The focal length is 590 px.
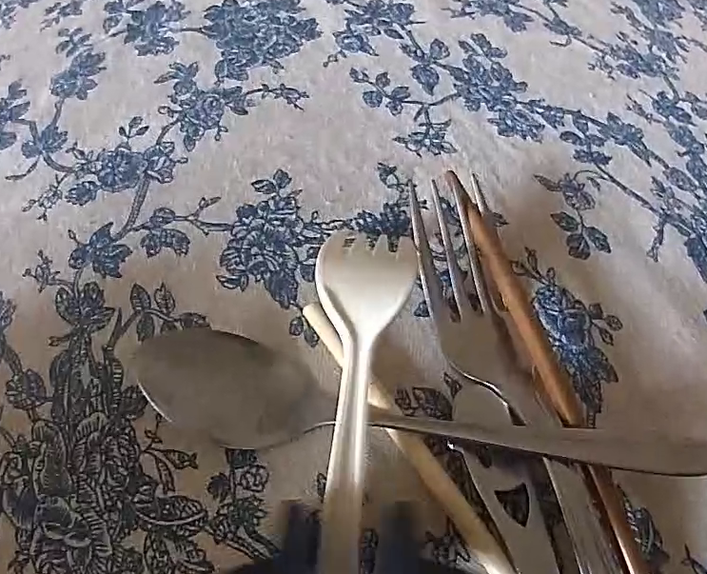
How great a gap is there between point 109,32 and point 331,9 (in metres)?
0.10

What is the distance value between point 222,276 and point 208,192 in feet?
0.11

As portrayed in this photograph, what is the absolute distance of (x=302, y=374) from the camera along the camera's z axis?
144 millimetres

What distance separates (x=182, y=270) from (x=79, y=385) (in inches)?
1.70

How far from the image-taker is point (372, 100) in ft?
0.68

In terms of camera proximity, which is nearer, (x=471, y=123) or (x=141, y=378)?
(x=141, y=378)

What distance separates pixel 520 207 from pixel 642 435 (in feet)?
0.26

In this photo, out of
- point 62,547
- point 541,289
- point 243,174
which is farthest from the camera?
point 243,174

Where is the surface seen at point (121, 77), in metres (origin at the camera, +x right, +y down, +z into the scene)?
(-0.092, -0.087, 0.213)

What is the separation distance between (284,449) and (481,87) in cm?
15.7

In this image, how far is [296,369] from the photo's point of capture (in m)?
0.14

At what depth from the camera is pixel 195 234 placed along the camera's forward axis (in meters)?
0.17

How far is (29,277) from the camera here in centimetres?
15.9

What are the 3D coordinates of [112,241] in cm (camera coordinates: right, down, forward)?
(-7.2, -1.5, 16.6)

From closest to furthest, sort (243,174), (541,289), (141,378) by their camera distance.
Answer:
(141,378) < (541,289) < (243,174)

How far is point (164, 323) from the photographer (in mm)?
153

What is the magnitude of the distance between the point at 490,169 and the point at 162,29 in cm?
15.6

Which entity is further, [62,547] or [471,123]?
[471,123]

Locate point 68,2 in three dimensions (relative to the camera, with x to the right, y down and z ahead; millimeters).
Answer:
(-146, -155, 256)

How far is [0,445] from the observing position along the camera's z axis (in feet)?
0.42

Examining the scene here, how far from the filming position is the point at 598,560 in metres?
0.11

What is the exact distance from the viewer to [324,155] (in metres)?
0.19

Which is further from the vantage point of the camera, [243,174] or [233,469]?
[243,174]
